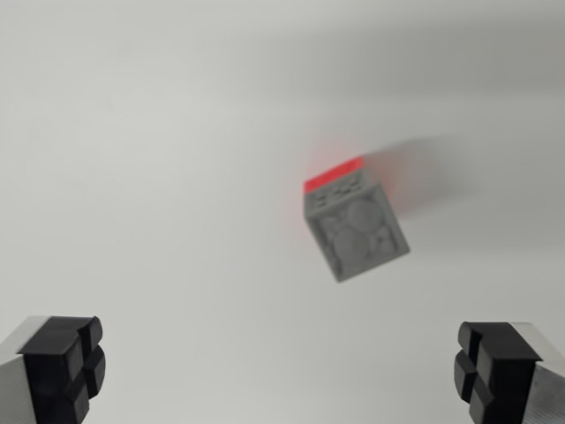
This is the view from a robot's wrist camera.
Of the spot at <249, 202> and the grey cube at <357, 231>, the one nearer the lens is the grey cube at <357, 231>.
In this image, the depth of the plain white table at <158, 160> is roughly 15.6 inches.
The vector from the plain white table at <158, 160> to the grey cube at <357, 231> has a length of 7.8 inches.
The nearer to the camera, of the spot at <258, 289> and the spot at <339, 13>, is the spot at <339, 13>.
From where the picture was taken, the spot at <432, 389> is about 18.0 inches away.
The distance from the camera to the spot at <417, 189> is 15.5 inches.
